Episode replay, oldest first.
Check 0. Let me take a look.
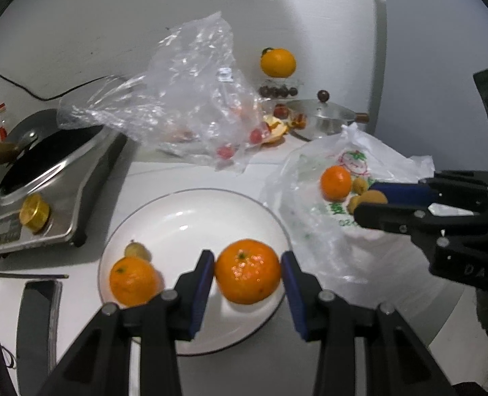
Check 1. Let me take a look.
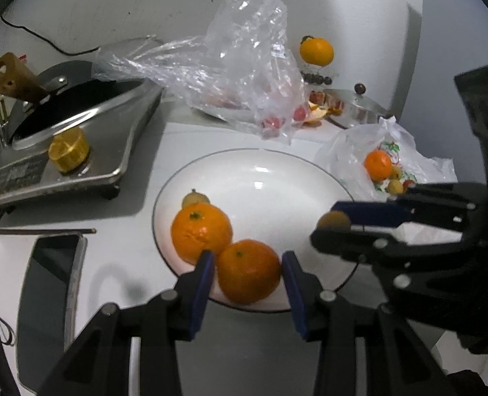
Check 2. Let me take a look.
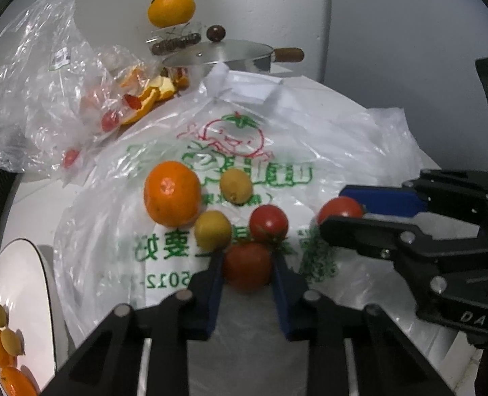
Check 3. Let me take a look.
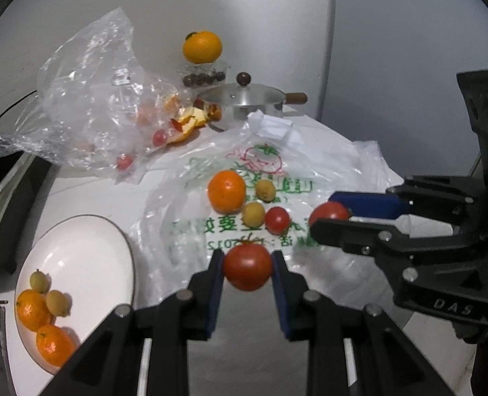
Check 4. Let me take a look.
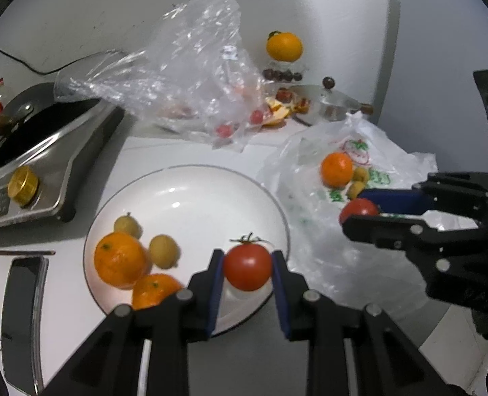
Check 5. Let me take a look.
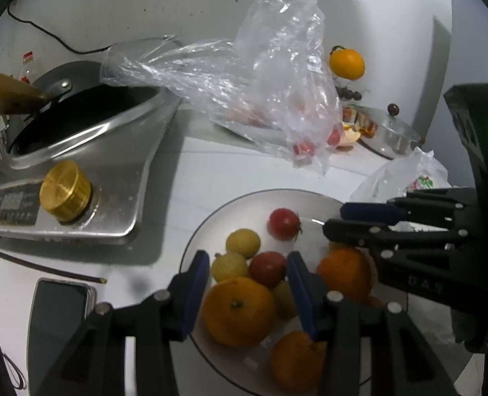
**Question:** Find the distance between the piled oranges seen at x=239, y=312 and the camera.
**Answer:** Around 9.6 centimeters.

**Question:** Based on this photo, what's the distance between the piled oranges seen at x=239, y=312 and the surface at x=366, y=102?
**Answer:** Around 77.3 centimeters.

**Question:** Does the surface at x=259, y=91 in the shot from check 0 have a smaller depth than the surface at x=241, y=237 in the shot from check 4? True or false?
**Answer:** False.

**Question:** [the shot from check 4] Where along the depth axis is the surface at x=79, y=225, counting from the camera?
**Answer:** Around 19.0 centimeters.

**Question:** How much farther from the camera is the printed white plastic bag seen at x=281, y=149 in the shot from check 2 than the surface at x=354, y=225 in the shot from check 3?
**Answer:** 6.8 centimeters.

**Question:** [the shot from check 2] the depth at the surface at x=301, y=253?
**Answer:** Around 13.1 centimeters.

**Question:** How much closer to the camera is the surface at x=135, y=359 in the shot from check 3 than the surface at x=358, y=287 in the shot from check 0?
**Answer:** 11.1 centimeters.

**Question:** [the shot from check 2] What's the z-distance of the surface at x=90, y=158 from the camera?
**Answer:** Around 20.1 centimeters.

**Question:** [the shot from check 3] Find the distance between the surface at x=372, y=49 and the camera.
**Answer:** Around 33.6 centimeters.

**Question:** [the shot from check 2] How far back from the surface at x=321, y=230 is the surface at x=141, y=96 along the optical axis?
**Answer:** Around 14.9 centimeters.

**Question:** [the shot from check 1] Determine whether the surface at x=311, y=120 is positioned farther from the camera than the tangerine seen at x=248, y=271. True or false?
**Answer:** True.

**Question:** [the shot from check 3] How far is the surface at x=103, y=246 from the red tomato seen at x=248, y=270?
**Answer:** Around 16.6 centimeters.

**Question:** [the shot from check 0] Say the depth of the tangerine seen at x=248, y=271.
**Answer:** Around 10.6 centimeters.

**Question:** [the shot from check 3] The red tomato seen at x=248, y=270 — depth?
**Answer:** Around 10.4 centimeters.

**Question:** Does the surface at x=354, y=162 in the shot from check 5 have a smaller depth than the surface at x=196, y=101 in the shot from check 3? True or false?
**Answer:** True.

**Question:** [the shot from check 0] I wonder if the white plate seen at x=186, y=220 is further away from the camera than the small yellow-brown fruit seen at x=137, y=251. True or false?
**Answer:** True.

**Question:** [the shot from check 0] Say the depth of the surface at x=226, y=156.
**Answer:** Around 33.4 centimeters.

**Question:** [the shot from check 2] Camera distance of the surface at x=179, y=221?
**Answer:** Around 13.1 centimeters.

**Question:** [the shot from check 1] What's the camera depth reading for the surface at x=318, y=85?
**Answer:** Around 49.9 centimeters.

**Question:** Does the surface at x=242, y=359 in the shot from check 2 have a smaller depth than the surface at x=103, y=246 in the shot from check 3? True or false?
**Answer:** True.

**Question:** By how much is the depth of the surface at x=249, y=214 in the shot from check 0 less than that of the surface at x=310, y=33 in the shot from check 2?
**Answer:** 31.7 centimeters.

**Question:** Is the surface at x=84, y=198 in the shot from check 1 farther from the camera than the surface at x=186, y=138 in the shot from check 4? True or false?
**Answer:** False.

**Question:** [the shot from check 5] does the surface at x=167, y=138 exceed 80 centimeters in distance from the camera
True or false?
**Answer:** False.

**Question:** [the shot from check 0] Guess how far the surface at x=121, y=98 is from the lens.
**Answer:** Around 33.7 centimeters.

